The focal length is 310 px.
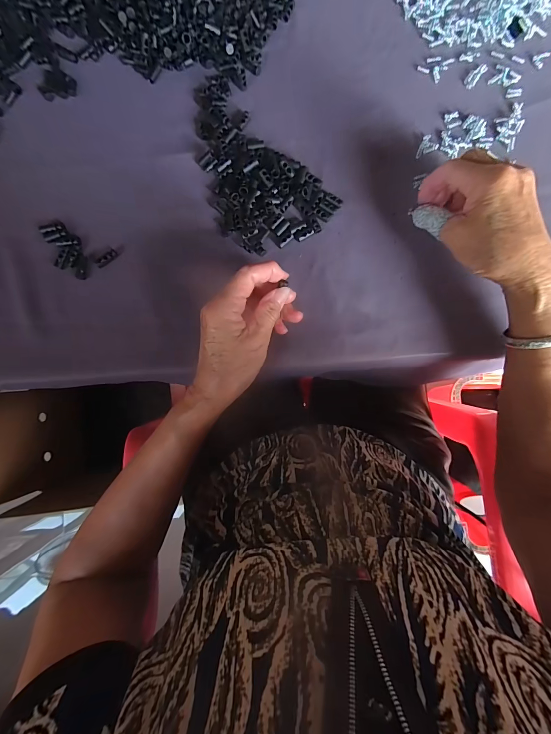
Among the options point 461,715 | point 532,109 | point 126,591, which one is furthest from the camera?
point 532,109

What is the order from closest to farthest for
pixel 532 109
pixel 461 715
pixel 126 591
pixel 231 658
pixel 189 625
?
pixel 461 715 → pixel 231 658 → pixel 189 625 → pixel 126 591 → pixel 532 109

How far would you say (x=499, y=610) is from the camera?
0.205m

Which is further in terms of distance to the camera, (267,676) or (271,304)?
(271,304)

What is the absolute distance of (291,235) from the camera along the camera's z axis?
326 millimetres

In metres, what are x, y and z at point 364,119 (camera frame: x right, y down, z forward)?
(0.096, -0.268, 0.336)

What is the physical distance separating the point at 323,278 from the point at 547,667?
32.0cm

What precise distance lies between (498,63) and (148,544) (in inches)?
23.86

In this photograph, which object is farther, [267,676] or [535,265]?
[535,265]

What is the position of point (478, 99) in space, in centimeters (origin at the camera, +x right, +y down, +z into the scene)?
(21.5, -28.4, 32.9)

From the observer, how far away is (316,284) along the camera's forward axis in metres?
0.328

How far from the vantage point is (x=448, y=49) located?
0.331 m

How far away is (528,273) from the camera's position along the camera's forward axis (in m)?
0.239

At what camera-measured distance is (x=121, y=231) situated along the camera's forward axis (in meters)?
0.346

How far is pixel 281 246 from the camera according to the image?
12.89 inches

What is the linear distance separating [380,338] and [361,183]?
16.9 cm

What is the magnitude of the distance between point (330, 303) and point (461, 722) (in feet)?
0.976

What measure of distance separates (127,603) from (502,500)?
14.44 inches

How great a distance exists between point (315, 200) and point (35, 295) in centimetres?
32.1

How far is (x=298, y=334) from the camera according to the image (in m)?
0.328

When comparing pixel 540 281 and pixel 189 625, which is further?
pixel 540 281

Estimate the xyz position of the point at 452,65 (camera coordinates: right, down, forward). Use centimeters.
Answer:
(18.9, -32.3, 33.1)

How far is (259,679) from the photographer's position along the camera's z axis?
0.542ft
